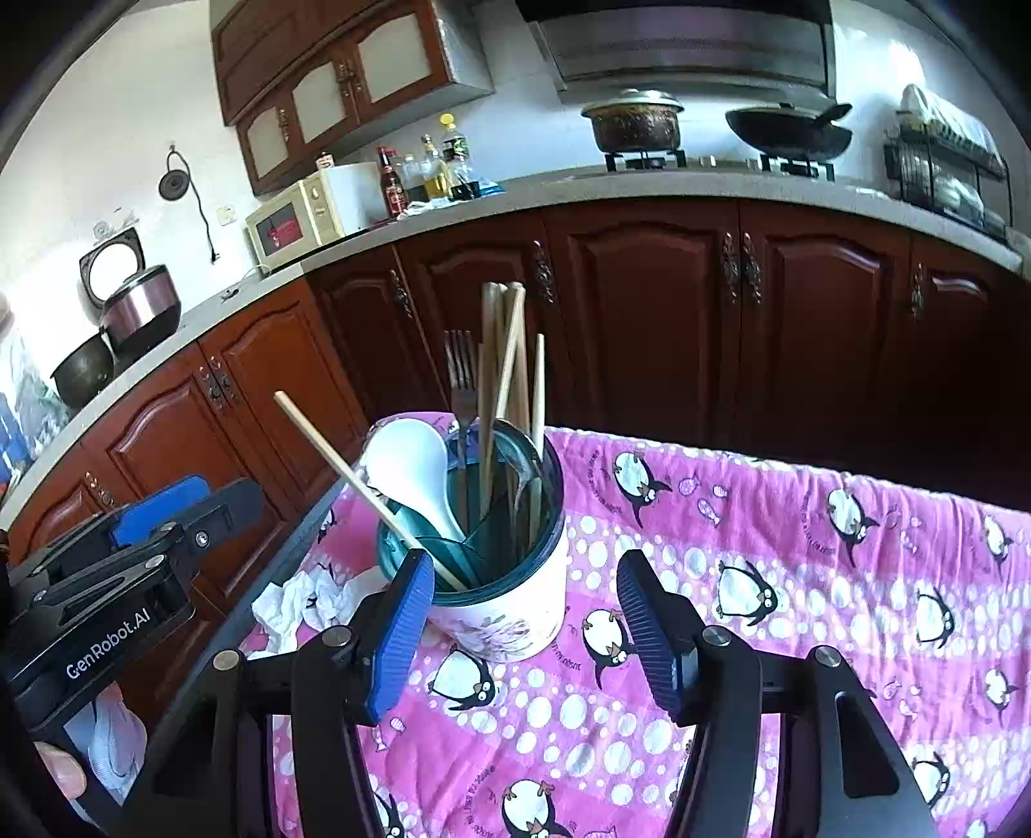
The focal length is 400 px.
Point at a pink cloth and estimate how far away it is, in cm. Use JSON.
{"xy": [599, 720], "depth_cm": 22.0}
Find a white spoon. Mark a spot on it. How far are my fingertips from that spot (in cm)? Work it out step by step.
Where the fingertips would meet: at (523, 567), depth ≈ 12.9 cm
White spoon: at (406, 455), depth ≈ 25.6 cm
Ahead = object depth - fingertip depth = 25.6 - 12.9 = 12.7 cm
Right of the fingertips ≈ -7.6 cm
Down from the fingertips ≈ -3.8 cm
Straight-line distance = √(ahead² + right² + down²) = √(12.7² + (-7.6)² + (-3.8)²) = 15.3 cm
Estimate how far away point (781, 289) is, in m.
0.61
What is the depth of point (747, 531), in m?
0.28
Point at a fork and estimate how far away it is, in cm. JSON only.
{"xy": [459, 350], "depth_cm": 24.8}
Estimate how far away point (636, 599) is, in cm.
9.9
